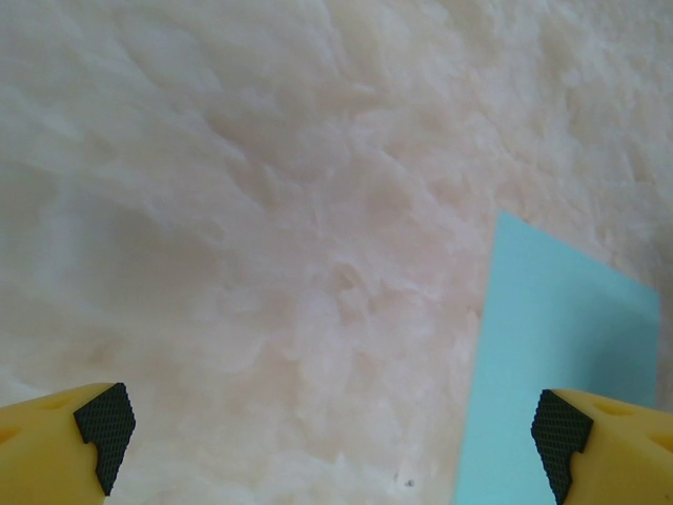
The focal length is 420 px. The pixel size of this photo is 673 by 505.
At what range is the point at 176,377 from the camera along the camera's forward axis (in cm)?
16.9

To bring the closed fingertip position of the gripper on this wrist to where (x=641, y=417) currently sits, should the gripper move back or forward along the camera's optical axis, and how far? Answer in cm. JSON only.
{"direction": "back", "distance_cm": 1.9}

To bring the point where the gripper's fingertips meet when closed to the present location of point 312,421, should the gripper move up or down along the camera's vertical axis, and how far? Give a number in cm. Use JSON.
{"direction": "down", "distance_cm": 4.3}

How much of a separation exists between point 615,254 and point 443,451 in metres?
0.216

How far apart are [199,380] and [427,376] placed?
0.121 m

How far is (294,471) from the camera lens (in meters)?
0.186

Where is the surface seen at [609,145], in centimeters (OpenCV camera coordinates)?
(22.8, -9.0, 33.3)

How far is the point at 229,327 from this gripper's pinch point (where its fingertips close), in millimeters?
98

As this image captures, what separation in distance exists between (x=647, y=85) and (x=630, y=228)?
0.145 metres

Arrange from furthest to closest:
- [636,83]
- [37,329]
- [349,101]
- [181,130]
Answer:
[636,83], [349,101], [181,130], [37,329]

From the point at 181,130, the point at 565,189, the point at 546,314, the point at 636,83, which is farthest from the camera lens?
the point at 636,83

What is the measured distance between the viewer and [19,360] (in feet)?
0.479

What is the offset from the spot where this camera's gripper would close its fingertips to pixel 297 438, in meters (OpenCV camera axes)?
(-0.016, 0.049, 0.095)

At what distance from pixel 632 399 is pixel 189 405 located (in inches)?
12.59

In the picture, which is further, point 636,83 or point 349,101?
point 636,83

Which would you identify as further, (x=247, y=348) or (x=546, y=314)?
(x=546, y=314)

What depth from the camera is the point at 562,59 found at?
317 millimetres

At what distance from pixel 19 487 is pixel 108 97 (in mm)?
154

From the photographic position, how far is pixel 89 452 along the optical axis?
8.0cm

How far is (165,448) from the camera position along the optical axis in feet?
0.537

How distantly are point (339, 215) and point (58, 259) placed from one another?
124mm

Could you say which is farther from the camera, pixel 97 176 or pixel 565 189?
pixel 565 189

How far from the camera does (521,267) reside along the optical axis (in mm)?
269

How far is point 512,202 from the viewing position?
10.72 inches

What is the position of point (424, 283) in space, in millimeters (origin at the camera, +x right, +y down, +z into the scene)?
(53, 15, 232)

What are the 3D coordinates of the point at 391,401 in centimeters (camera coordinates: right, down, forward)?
(3.2, 7.5, 21.3)

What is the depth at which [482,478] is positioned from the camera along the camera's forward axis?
23.4 cm
